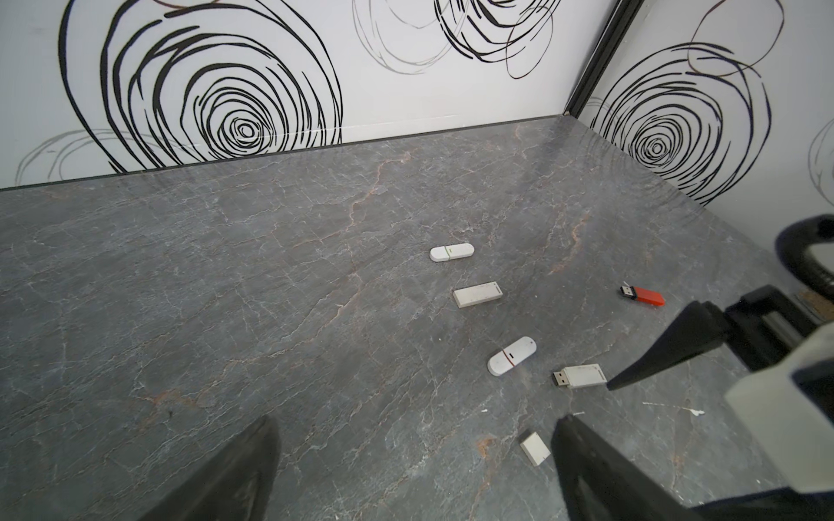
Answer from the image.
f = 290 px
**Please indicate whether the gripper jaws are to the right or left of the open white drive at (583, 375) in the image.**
Left.

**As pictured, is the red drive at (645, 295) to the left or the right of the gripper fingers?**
Right.

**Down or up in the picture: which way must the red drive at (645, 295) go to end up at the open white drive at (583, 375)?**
Down.

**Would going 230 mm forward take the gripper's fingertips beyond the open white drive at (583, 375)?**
Yes.

